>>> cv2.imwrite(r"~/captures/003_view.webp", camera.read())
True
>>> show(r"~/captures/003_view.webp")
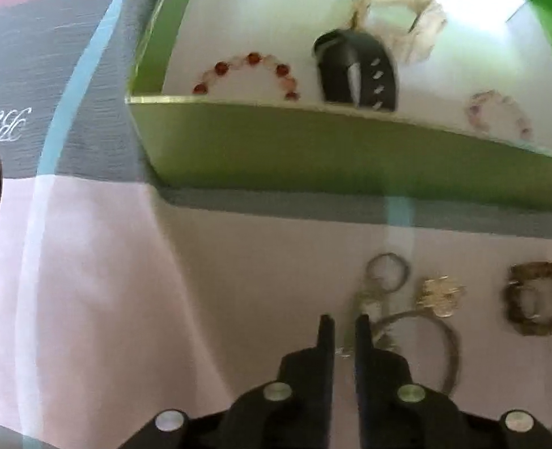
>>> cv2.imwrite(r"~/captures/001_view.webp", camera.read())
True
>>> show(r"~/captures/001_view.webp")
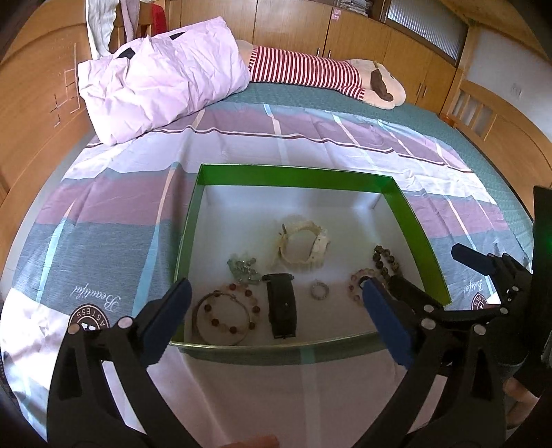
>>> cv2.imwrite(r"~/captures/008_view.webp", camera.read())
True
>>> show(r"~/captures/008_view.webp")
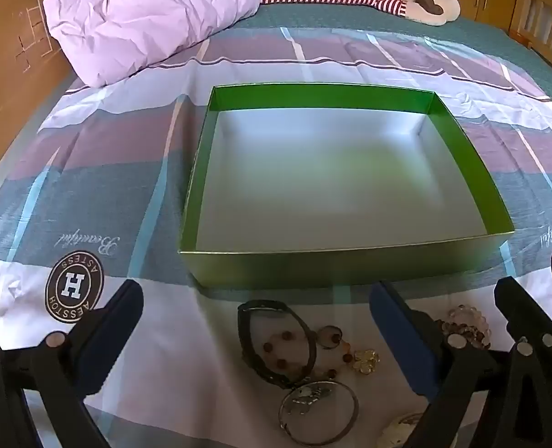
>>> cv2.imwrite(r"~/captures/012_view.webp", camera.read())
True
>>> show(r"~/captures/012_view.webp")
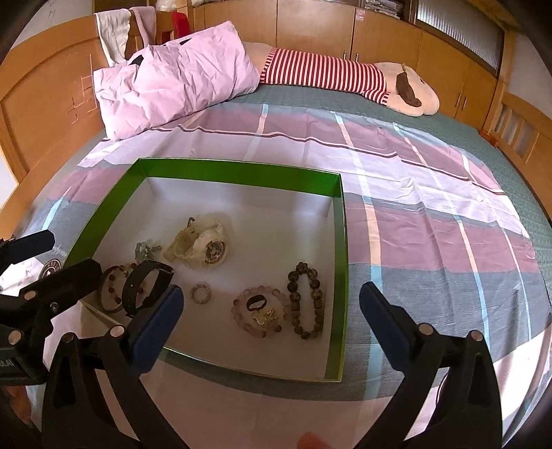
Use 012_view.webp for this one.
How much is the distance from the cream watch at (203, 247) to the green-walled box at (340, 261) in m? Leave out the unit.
0.130

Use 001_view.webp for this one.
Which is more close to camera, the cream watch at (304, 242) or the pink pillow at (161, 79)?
cream watch

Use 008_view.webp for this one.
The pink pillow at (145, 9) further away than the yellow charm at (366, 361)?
yes

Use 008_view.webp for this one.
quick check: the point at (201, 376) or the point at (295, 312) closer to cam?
point at (201, 376)

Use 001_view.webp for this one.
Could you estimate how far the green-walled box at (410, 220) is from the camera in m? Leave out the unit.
0.247

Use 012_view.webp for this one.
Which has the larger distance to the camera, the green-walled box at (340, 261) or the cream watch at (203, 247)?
cream watch

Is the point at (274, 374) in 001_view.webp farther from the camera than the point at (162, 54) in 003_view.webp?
yes

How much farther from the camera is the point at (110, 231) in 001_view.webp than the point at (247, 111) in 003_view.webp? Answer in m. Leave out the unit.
0.142

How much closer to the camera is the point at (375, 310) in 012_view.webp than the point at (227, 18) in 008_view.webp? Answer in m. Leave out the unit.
0.452

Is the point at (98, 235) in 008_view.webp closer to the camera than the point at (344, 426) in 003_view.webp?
no

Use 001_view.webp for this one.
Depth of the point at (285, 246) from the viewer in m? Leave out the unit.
0.256

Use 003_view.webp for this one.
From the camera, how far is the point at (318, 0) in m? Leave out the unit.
0.211

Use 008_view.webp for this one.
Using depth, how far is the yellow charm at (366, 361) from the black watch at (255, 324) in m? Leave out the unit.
0.097

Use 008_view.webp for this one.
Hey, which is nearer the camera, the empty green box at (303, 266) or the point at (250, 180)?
empty green box at (303, 266)

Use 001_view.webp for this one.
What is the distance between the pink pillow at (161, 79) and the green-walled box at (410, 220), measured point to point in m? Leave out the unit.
0.594

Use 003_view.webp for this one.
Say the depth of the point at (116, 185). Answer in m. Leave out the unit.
0.160

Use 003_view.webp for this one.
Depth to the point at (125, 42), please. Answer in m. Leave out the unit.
0.182

